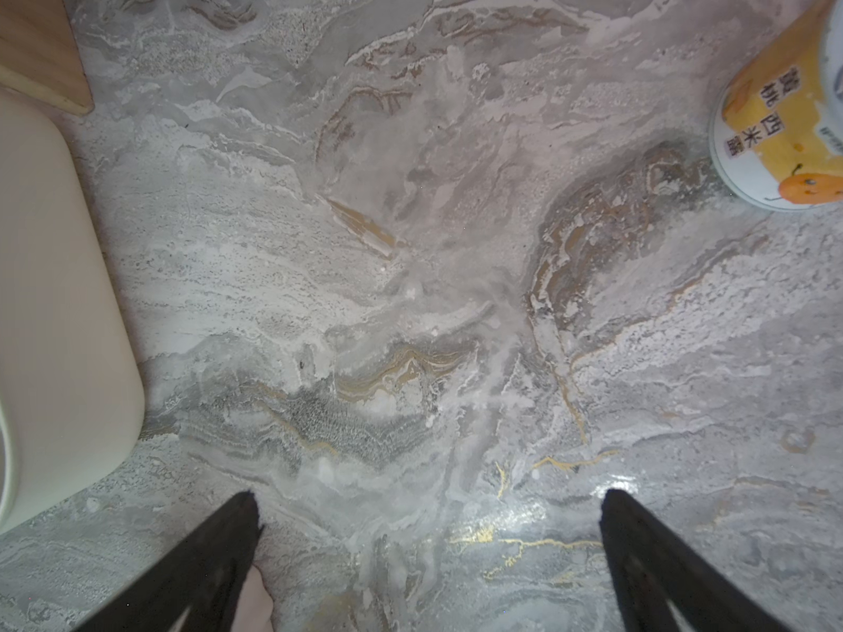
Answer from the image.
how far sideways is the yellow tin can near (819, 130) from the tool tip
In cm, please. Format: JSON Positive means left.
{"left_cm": -13.8}
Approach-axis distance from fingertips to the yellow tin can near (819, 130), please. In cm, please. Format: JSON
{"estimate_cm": 7.7}
